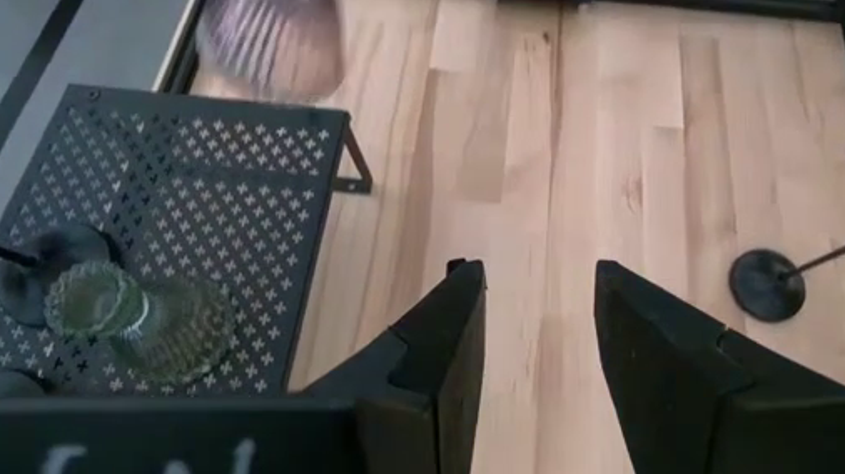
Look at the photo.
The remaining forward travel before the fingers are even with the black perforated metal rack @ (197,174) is 27.1cm.
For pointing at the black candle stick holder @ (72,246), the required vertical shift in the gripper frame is down.
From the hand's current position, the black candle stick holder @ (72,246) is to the left.
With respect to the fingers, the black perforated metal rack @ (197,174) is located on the left.
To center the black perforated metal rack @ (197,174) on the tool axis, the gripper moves 22.4cm to the left and 6.2cm down.
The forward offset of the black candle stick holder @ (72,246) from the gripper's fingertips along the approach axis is 21.8cm.
